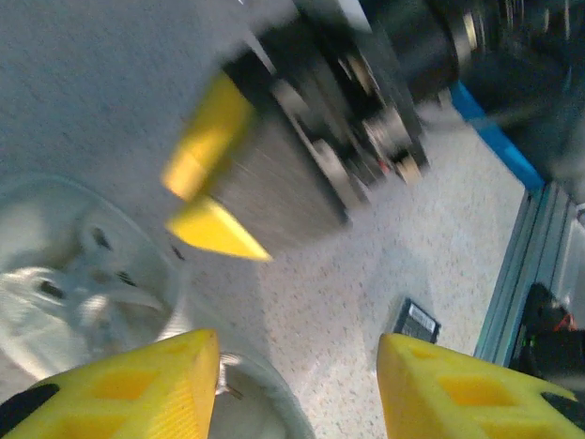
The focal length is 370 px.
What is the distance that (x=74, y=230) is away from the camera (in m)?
0.208

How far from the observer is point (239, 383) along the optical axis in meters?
0.206

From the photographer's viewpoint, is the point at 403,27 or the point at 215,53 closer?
the point at 403,27

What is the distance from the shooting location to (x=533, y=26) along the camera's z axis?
0.485ft

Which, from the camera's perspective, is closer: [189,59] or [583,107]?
[189,59]

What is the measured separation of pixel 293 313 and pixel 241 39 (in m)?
0.287

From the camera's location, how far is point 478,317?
413 mm

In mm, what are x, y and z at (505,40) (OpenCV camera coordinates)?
(87, -73, 147)

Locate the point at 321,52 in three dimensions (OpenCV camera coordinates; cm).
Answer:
(1.0, -5.9, 12.8)

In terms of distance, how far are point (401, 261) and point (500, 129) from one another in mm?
363

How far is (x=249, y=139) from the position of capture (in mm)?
118

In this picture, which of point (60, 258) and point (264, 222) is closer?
point (264, 222)

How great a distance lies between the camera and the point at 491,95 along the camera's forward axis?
1.873 ft

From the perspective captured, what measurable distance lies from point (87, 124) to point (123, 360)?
26.4cm

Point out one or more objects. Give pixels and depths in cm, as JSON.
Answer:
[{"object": "shoe", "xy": [82, 276], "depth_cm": 19.7}]

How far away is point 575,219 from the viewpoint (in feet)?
1.959

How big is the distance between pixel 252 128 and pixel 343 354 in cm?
25.4

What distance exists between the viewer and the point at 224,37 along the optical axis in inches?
14.83
